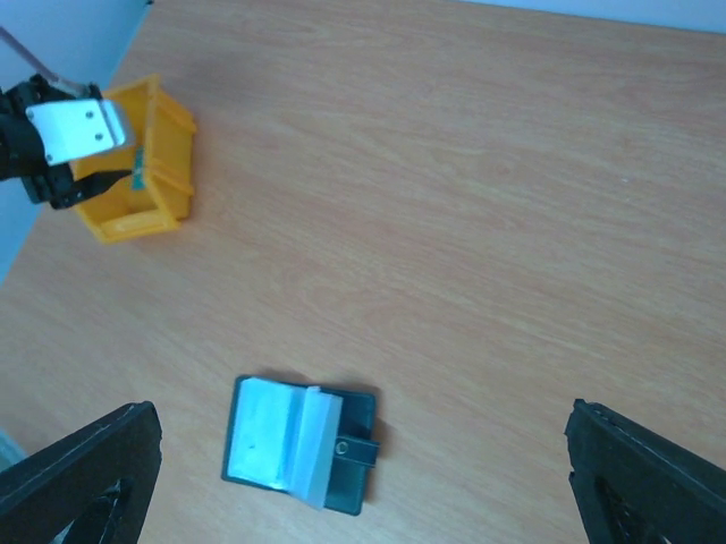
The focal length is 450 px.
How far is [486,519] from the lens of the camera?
0.365 meters

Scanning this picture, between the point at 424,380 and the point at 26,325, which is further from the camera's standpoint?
the point at 26,325

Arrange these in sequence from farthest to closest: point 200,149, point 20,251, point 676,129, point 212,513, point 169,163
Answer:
point 20,251, point 200,149, point 169,163, point 212,513, point 676,129

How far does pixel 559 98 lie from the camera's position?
1.406 ft

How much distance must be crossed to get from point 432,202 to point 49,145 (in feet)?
1.194

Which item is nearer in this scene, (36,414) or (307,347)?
(307,347)

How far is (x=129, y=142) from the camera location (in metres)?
0.421

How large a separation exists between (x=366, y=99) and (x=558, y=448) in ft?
1.307

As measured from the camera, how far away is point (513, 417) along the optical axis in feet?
1.234

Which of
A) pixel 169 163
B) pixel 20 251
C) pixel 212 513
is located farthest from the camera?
pixel 20 251

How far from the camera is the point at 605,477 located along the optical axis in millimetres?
80

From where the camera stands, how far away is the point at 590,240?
38.9cm

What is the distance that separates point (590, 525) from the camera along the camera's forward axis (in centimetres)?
8.5

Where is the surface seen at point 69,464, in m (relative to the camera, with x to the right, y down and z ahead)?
(-0.044, 0.030, 0.068)

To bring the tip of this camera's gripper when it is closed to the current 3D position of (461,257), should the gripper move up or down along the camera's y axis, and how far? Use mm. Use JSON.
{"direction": "up", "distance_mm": 44}

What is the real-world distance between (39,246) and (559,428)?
70.2 cm

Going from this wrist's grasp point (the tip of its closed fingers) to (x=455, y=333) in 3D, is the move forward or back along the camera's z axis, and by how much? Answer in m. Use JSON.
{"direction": "forward", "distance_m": 0.314}

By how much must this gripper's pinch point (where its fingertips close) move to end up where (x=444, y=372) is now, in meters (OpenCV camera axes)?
(0.076, 0.060, 0.309)

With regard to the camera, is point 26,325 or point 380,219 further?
point 26,325

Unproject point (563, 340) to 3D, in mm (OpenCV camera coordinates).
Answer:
(173, 61, 377)

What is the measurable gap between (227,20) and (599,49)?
1.559 feet

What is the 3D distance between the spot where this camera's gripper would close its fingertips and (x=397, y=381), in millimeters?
331

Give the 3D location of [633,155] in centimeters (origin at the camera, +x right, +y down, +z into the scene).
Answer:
(24.3, -10.1, 39.3)

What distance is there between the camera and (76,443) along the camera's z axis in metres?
0.073

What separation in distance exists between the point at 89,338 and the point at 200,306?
171mm

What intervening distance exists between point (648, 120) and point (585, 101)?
56mm

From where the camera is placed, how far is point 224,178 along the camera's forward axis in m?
0.547
